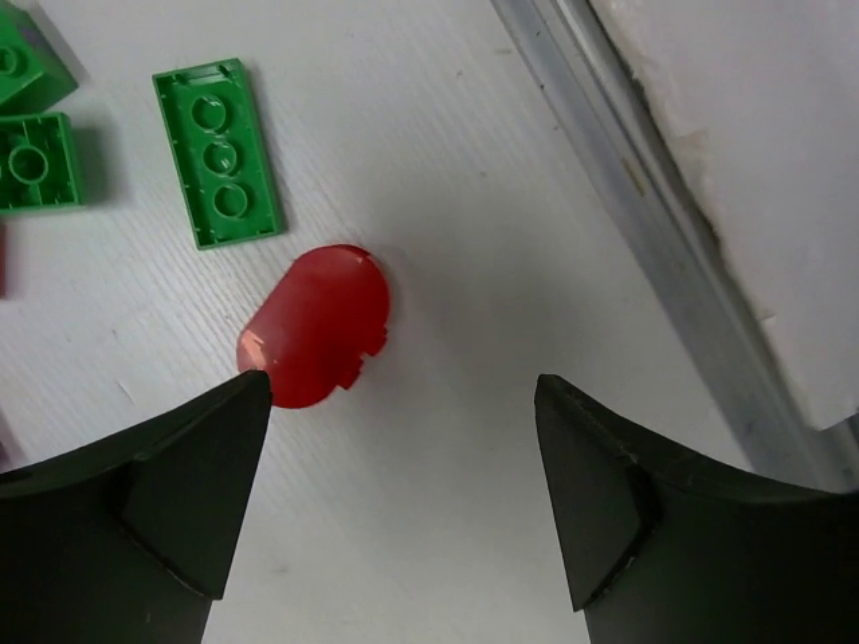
**Question:** Are your fingers closer to the rounded red brick at (316, 326) or the flat green plate at (216, 152)?
**Answer:** the rounded red brick

